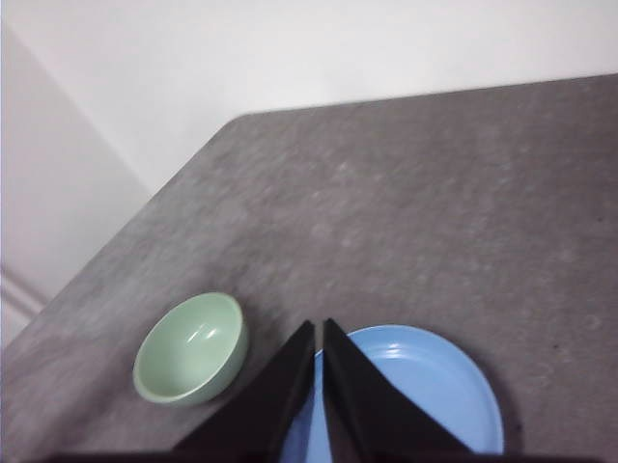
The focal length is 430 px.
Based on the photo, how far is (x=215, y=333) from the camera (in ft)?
1.819

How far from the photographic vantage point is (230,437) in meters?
0.070

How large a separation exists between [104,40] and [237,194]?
60.6 centimetres

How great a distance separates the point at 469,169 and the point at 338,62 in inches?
14.61

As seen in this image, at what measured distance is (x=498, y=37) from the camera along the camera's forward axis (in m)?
0.654

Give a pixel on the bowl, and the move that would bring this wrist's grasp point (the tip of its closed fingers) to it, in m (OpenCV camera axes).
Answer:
(189, 349), offset (-0.162, 0.122, 0.430)

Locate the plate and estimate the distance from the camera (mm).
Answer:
(426, 386), 401 mm

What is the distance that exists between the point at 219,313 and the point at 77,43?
942 millimetres

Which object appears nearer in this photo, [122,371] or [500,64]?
[122,371]

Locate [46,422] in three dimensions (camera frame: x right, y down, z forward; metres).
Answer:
(-0.347, 0.247, 0.560)

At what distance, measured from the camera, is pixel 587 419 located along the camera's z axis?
335mm

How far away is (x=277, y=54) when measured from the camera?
87.6 centimetres

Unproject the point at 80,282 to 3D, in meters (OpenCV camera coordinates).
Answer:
(-0.419, 0.092, 0.777)

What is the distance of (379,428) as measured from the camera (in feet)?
0.235

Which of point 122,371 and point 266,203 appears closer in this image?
point 122,371

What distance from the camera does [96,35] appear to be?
3.463 feet

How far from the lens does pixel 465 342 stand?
41.8 cm

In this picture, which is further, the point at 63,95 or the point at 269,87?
the point at 63,95

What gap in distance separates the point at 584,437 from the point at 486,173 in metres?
0.336
